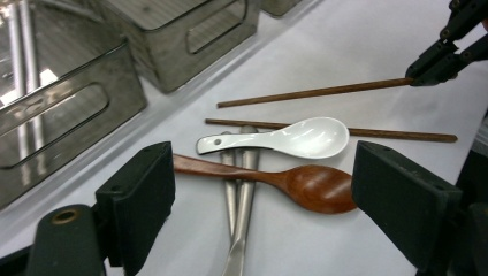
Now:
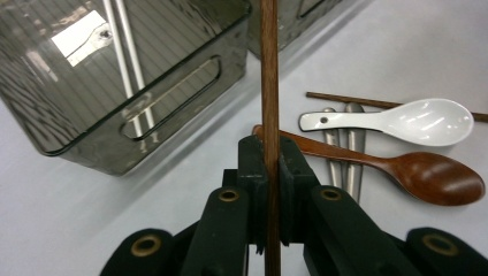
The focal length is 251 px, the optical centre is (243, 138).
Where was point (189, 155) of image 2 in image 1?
[81, 186]
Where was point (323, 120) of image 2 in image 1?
[218, 141]
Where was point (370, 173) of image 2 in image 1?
[265, 189]
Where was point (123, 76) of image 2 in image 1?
hidden
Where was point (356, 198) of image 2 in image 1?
[247, 215]
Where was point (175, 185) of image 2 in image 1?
hidden
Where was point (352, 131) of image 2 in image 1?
[247, 151]
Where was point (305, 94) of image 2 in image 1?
[204, 121]
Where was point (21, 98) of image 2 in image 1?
out of view
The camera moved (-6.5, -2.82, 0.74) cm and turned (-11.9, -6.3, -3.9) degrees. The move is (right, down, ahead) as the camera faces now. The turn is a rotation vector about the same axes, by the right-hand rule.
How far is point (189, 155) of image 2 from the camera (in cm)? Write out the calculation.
Same point in image 1: (81, 186)
Lens distortion: small
Corrected for the turn = (81, 186) rotated by (11.9, 6.3, 3.9) degrees = (118, 123)
Disparity in x = 118 - 189 = -71 px
Pixels from centre = 118 - 243 = -125 px
Depth = (focal length * move right - pixels from centre * move ahead) / disparity = (251 * (-6.5) - (-125) * 0.74) / (-71) = (-1631.5 - (-92.5)) / (-71) = -1539 / (-71) = 21.7 cm
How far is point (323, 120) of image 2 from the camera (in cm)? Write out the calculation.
Same point in image 1: (218, 141)
Lens distortion: small
Corrected for the turn = (218, 141) rotated by (11.9, 6.3, 3.9) degrees = (247, 88)
Disparity in x = 247 - 323 = -76 px
Pixels from centre = 247 - 243 = 4 px
Depth = (focal length * move right - pixels from centre * move ahead) / disparity = (251 * (-6.5) - 4 * 0.74) / (-76) = (-1631.5 - 2.96) / (-76) = -1634.46 / (-76) = 21.5 cm
